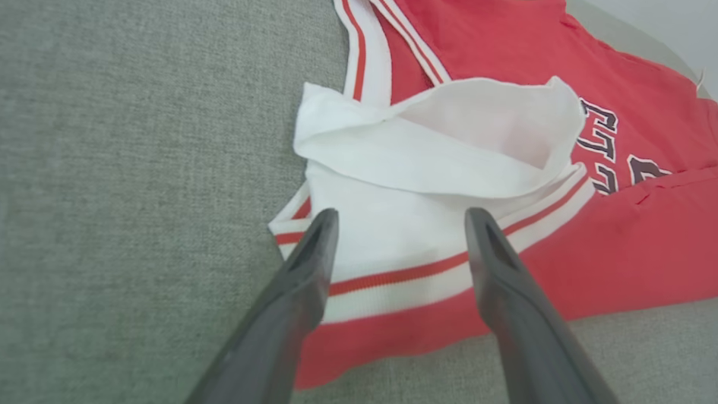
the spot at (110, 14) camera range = 138 millimetres.
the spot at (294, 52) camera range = 163 millimetres.
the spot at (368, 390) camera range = 122 millimetres.
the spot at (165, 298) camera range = 110 millimetres.
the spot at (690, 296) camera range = 214 millimetres.
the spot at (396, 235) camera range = 142 millimetres.
